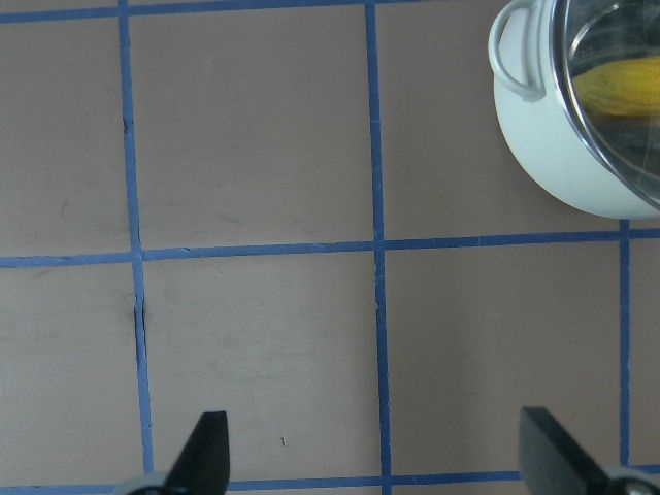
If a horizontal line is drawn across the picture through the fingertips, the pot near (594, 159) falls above it.
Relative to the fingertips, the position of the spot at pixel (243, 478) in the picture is lower.
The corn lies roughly 13.8 in from the fingertips.
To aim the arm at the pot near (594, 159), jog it 6.7 in right and 4.0 in up.
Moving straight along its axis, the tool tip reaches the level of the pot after 7.2 in.
